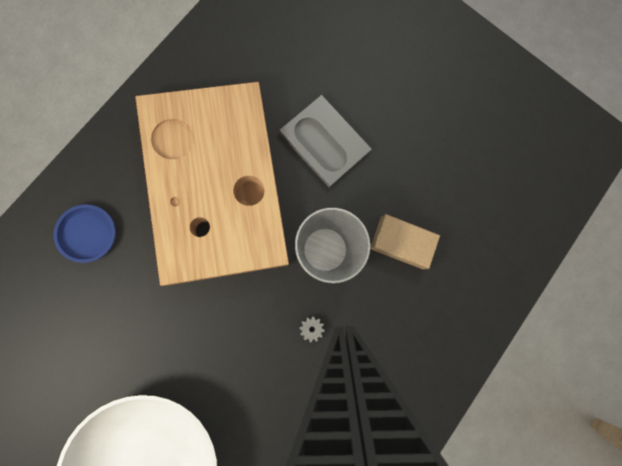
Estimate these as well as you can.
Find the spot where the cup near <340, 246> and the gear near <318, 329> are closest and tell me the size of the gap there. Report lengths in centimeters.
4.3

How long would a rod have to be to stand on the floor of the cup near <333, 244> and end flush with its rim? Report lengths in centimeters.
5.7

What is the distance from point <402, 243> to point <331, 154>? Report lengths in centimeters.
12.4

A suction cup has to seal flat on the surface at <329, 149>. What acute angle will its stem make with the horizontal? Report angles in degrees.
90

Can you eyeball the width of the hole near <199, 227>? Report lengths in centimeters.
2.0

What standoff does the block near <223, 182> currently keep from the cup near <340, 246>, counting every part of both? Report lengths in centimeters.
1.1

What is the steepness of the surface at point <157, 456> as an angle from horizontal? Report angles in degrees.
0

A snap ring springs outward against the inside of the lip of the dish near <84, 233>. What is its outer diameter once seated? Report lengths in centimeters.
5.2

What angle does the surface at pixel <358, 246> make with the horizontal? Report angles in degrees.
79

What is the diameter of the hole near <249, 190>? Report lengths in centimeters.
3.1

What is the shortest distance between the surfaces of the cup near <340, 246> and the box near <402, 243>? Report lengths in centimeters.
2.0

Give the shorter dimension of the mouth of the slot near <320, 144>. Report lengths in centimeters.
3.1

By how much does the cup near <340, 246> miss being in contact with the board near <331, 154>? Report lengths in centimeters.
4.1

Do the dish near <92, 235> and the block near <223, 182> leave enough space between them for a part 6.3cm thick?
No

